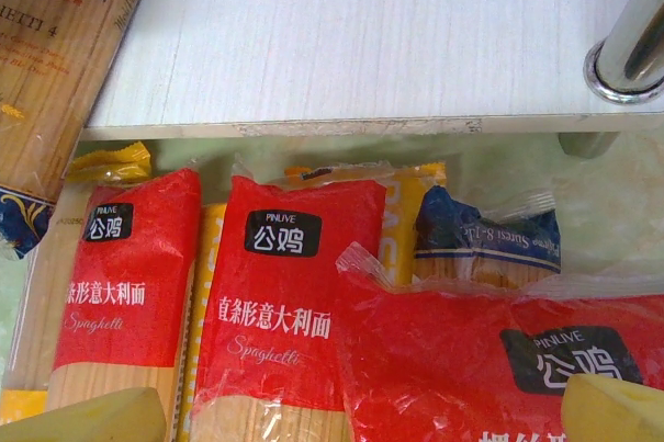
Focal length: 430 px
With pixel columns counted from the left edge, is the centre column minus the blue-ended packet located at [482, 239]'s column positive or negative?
negative
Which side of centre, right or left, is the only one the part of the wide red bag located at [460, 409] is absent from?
left
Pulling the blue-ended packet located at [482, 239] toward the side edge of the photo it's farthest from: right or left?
left
